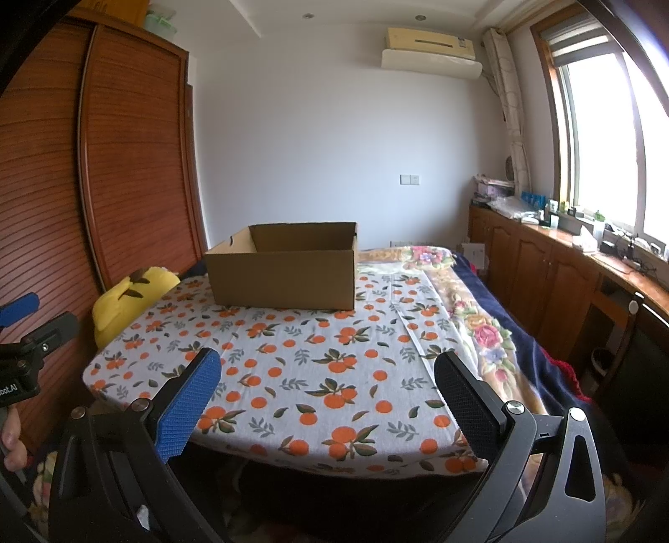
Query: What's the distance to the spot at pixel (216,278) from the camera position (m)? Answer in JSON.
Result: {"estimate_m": 0.498}
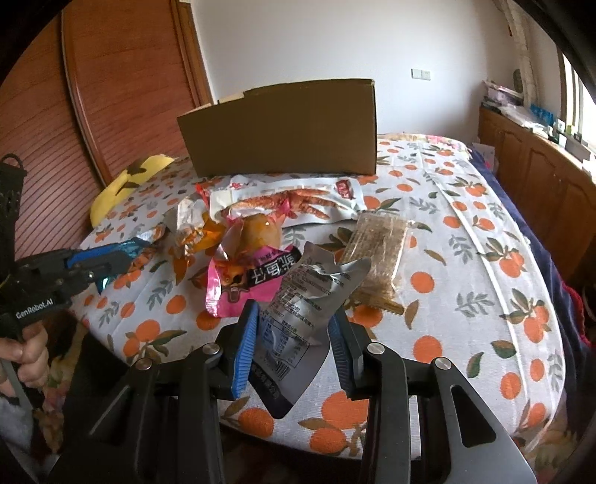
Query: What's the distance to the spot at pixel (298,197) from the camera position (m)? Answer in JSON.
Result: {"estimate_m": 0.231}
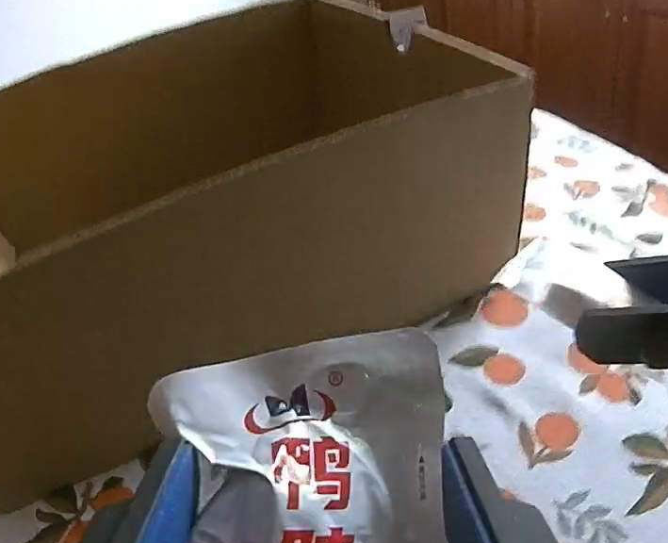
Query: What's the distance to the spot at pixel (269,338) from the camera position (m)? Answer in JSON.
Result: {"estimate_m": 0.249}
